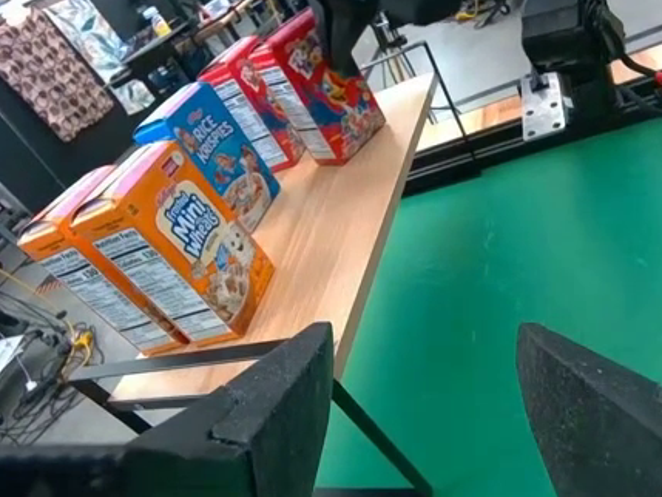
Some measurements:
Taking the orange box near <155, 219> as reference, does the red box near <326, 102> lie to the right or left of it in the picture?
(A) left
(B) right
(B) right
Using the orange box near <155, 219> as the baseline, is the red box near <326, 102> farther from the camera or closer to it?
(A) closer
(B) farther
(B) farther
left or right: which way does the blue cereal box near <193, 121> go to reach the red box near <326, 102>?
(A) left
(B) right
(B) right
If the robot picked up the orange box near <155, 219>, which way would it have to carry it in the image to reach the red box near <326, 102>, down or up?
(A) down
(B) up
(B) up
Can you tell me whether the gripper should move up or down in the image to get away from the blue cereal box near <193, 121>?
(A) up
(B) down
(B) down
